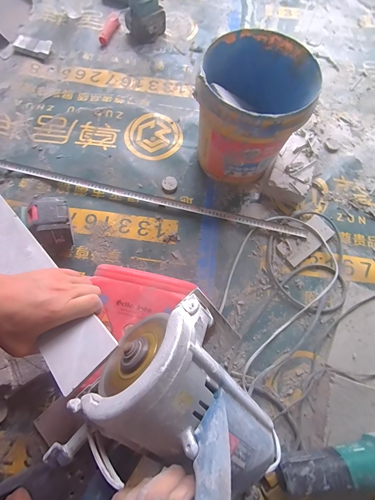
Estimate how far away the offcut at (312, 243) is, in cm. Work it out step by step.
Endpoints: (284, 257), (326, 223)
Physical span ≈ 13.8 cm
Span in the image = √((326 − 284)² + (257 − 223)²) = 54 px
Focal length ≈ 240 px
Distance from the camera = focal length × physical span ÷ span in the image = 240 × 13.8 ÷ 54 = 61.3 cm
